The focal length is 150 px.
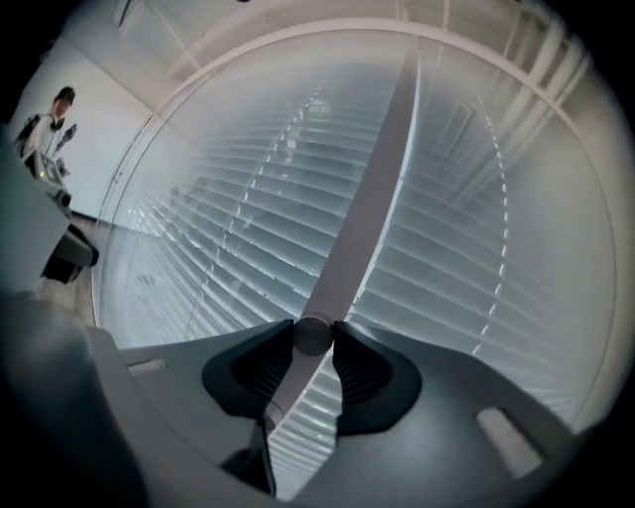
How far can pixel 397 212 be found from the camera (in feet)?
0.47

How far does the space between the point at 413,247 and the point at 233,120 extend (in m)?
0.44

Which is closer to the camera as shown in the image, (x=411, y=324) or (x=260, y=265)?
(x=411, y=324)

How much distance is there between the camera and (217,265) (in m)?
0.19

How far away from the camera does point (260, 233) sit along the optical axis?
0.603ft

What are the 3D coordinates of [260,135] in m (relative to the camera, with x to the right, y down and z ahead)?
(-0.103, -0.211, 0.227)

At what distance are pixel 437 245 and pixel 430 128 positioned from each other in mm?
181

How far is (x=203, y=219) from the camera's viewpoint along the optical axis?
215mm

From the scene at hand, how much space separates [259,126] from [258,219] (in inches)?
8.25

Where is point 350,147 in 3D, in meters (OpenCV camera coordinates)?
(0.046, -0.140, 0.179)

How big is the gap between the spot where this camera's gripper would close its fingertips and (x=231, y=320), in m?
0.13

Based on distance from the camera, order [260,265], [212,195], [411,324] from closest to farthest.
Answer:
1. [411,324]
2. [260,265]
3. [212,195]

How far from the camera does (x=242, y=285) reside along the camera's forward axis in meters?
0.18

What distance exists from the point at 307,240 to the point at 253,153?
0.624ft

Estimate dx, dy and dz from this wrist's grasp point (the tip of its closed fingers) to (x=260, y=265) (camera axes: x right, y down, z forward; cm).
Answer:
(-6.1, -3.5, 6.9)

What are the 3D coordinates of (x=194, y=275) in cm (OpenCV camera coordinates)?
(-19.3, 4.0, 19.9)

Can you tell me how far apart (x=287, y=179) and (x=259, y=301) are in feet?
0.53

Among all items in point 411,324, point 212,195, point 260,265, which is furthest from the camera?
point 212,195

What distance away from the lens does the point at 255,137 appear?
0.23 m

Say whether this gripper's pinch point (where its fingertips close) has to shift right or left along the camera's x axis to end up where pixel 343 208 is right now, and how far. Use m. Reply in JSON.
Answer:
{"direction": "right", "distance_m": 0.037}

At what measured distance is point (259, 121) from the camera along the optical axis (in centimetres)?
23.8

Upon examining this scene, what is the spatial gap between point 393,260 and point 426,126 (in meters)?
0.21

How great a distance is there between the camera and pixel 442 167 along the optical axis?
14.0 centimetres

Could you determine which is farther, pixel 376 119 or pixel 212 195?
pixel 212 195

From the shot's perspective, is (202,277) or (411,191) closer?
(411,191)

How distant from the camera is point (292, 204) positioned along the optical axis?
18.1 centimetres

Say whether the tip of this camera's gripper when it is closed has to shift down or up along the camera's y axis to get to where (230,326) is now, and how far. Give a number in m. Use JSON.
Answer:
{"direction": "down", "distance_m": 0.048}
